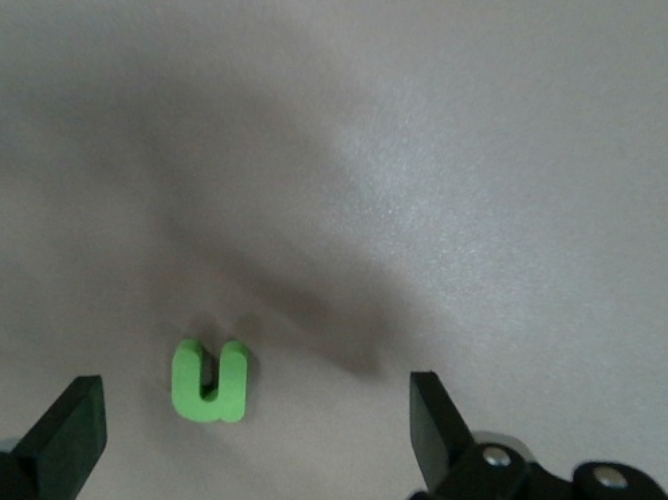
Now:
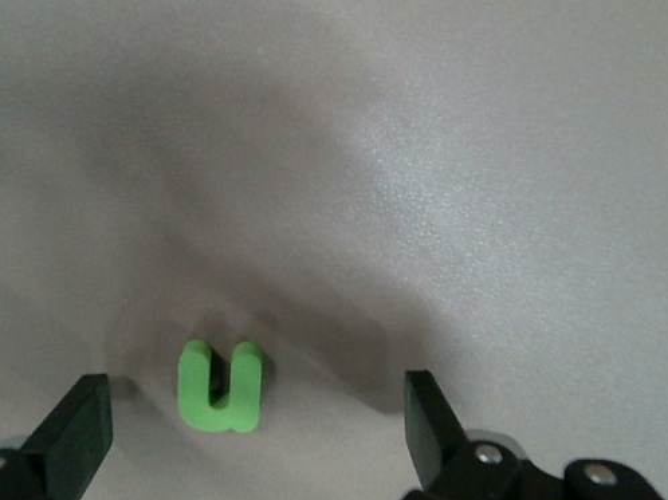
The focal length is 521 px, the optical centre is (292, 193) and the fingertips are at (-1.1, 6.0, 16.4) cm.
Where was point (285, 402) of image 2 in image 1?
[271, 390]
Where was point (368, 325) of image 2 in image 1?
[354, 318]
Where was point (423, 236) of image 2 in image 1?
[409, 234]
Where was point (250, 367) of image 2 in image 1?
[237, 363]
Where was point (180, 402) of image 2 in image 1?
[173, 395]
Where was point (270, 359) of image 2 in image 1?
[256, 357]
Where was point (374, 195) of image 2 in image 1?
[359, 194]
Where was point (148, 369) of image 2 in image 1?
[145, 357]
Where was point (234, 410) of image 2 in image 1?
[222, 404]
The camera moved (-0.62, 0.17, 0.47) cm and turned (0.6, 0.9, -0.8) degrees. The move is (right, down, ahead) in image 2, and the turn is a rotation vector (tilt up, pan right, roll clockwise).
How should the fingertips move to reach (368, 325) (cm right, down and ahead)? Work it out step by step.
Match in image 1: (354, 318)
Lens distortion: small
Without the rotation = (354, 318) rotated by (-0.6, -0.9, 0.8) degrees = (344, 324)
Parallax in x = 344 - 368 = -24 px
Pixels from centre = 344 - 292 = 52 px
Depth = (focal length * move right - pixels from centre * move ahead) / parallax = (521 * (-0.62) - 52 * 0.47) / (-24) = (-323.02 - 24.44) / (-24) = -347.46 / (-24) = 14.5 cm
Right of the camera = (x - centre x) * depth / focal length = (368 - 292) * 14.5 / 521 = 2.1 cm
Down from the camera = (y - centre y) * depth / focal length = (325 - 193) * 14.5 / 521 = 3.7 cm
From the fingertips = (right, down, depth) - fingertips = (2.1, 3.7, 14.5) - (-1.1, 6.0, 16.4) = (3.2, -2.3, -1.9) cm
Is that point where the fingertips would close? no
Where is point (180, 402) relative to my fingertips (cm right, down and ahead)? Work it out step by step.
Match in image 1: (173, 395)
Lens distortion: small
Without the rotation = (173, 395) rotated by (-0.6, -0.9, 0.8) degrees = (161, 400)
Parallax in x = 161 - 180 = -19 px
Pixels from centre = 161 - 292 = -131 px
Depth = (focal length * move right - pixels from centre * move ahead) / parallax = (521 * (-0.62) - (-131) * 0.47) / (-19) = (-323.02 - (-61.57)) / (-19) = -261.45 / (-19) = 13.8 cm
Right of the camera = (x - centre x) * depth / focal length = (180 - 292) * 13.8 / 521 = -3.0 cm
Down from the camera = (y - centre y) * depth / focal length = (402 - 193) * 13.8 / 521 = 5.5 cm
From the fingertips = (right, down, depth) - fingertips = (-3.0, 5.5, 13.8) - (-1.1, 6.0, 16.4) = (-1.9, -0.5, -2.6) cm
Is that point where the fingertips would close? maybe
